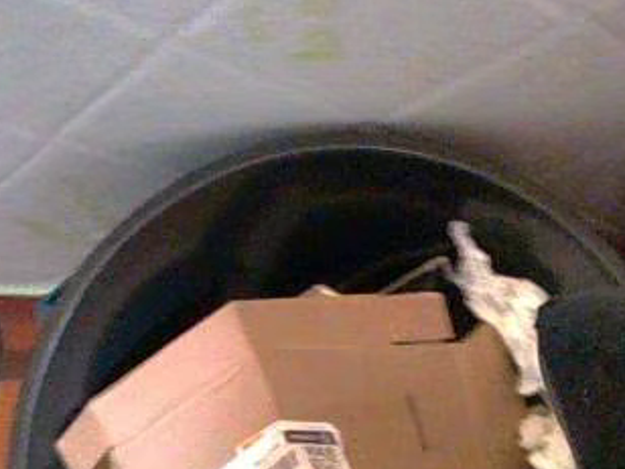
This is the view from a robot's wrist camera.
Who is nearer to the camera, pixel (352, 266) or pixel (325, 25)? pixel (325, 25)
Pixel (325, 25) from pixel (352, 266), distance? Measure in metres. 0.190
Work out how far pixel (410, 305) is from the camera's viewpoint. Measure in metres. 0.416
